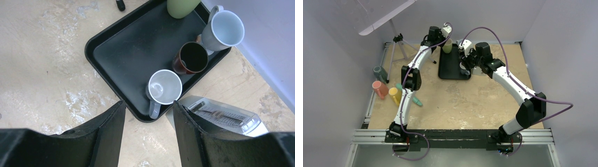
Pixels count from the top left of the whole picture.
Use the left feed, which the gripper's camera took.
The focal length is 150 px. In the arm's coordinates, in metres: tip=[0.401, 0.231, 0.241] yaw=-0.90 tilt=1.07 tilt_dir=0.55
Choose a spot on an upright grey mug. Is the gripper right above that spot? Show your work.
Upright grey mug: at (164, 87)
Going straight down, the gripper lands at: (129, 118)
Offset right in the picture ~ 0.078 m
Offset up in the picture ~ 0.073 m
Picture right, in the arm's axes = (cos(yaw), sin(yaw)) = (cos(-0.90), sin(-0.90)) = (0.622, -0.783)
Picture up, in the arm's axes = (-sin(yaw), cos(yaw)) = (0.783, 0.622)
Move = offset right * picture right + offset up * picture up = 0.078 * (0.622, -0.783) + 0.073 * (0.783, 0.622) = (0.106, -0.016) m
Goal = tip + move = (0.401, 0.231) + (0.106, -0.016) = (0.507, 0.215) m
Length of the move = sqrt(0.106**2 + (-0.016)**2) = 0.107 m
Lined up (within 0.02 m)? 0.107 >= 0.02, so no
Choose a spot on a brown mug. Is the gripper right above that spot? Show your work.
Brown mug: at (192, 57)
Going straight down, the gripper lands at: (129, 118)
Offset right in the picture ~ 0.138 m
Offset up in the picture ~ 0.139 m
Picture right, in the arm's axes = (cos(yaw), sin(yaw)) = (cos(-0.90), sin(-0.90)) = (0.622, -0.783)
Picture up, in the arm's axes = (-sin(yaw), cos(yaw)) = (0.783, 0.622)
Move = offset right * picture right + offset up * picture up = 0.138 * (0.622, -0.783) + 0.139 * (0.783, 0.622) = (0.195, -0.022) m
Goal = tip + move = (0.401, 0.231) + (0.195, -0.022) = (0.596, 0.209) m
Length of the move = sqrt(0.195**2 + (-0.022)**2) = 0.196 m
Lined up (within 0.02 m)? 0.196 >= 0.02, so no
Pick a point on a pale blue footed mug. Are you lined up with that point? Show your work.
Pale blue footed mug: at (226, 29)
Going straight down, the gripper lands at: (129, 118)
Offset right in the picture ~ 0.221 m
Offset up in the picture ~ 0.210 m
Picture right, in the arm's axes = (cos(yaw), sin(yaw)) = (cos(-0.90), sin(-0.90)) = (0.622, -0.783)
Picture up, in the arm's axes = (-sin(yaw), cos(yaw)) = (0.783, 0.622)
Move = offset right * picture right + offset up * picture up = 0.221 * (0.622, -0.783) + 0.210 * (0.783, 0.622) = (0.302, -0.042) m
Goal = tip + move = (0.401, 0.231) + (0.302, -0.042) = (0.703, 0.189) m
Length of the move = sqrt(0.302**2 + (-0.042)**2) = 0.305 m
Lined up (within 0.02 m)? 0.305 >= 0.02, so no
